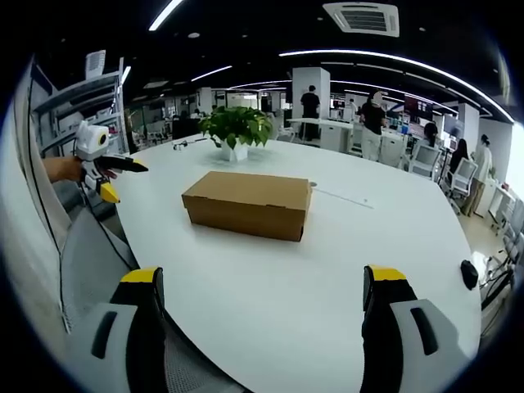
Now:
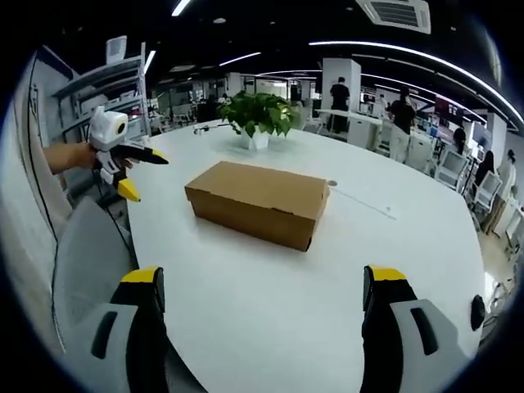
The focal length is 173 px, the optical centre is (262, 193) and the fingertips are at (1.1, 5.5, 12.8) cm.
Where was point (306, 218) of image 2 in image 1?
[298, 210]
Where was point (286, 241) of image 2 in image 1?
[279, 234]
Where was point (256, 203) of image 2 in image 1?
[251, 202]
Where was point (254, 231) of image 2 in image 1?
[249, 229]
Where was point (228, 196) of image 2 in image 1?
[224, 198]
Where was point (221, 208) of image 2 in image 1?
[217, 211]
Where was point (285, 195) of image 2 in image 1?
[275, 194]
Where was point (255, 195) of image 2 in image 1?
[248, 196]
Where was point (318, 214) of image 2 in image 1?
[306, 207]
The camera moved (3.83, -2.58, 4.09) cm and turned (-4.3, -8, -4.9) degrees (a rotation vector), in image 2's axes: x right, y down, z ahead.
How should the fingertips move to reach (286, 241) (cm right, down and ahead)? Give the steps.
Match in image 1: (279, 234)
Lens distortion: small
Without the rotation = (279, 234) rotated by (4.3, 8, 4.9) degrees = (300, 224)
Shift in y = 224 - 241 = -17 px
Pixels from centre = 224 - 193 = 31 px
Depth = (focal length · move down - pixels from centre · move ahead) / shift = (173 · (-2.58) - 31 · 4.09) / (-17) = (-446.34 - 126.79) / (-17) = -573.13 / (-17) = 33.7 cm
Right of the camera ≈ 4.7 cm
Down from the camera ≈ 9.6 cm
From the fingertips = (right, down, depth) - fingertips = (4.7, 9.6, 33.7) - (1.1, 5.5, 12.8) = (3.6, 4.1, 20.9) cm
Would closing now pinch that exact spot? no
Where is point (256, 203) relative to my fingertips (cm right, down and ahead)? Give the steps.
Match in image 1: (251, 202)
Lens distortion: small
Without the rotation = (251, 202) rotated by (4.3, 8, 4.9) degrees = (275, 189)
Shift in x = 275 - 256 = 19 px
Pixels from centre = 275 - 262 = 13 px
Depth = (focal length · move right - pixels from centre · move ahead) / shift = (173 · 3.83 - 13 · 4.09) / 19 = (662.59 - 53.17) / 19 = 609.42 / 19 = 32.1 cm
Right of the camera = (x - centre x) · depth / focal length = (256 - 262) · 32.1 / 173 = -1.1 cm
Down from the camera = (y - centre y) · depth / focal length = (203 - 193) · 32.1 / 173 = 1.9 cm
From the fingertips = (right, down, depth) - fingertips = (-1.1, 1.9, 32.1) - (1.1, 5.5, 12.8) = (-2.2, -3.6, 19.3) cm
Would closing now pinch that exact spot? no
